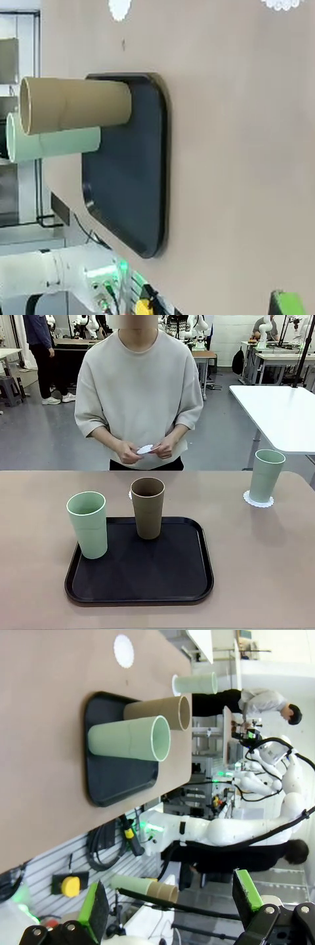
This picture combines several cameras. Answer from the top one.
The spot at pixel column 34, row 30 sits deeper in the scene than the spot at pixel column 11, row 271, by 333.5 cm.
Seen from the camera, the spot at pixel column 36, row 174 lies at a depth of 463.4 cm.
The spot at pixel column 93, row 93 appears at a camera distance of 69.4 cm.
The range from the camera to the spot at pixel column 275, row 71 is 43.4 cm.
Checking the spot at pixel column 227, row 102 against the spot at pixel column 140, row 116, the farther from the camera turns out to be the spot at pixel column 140, row 116.
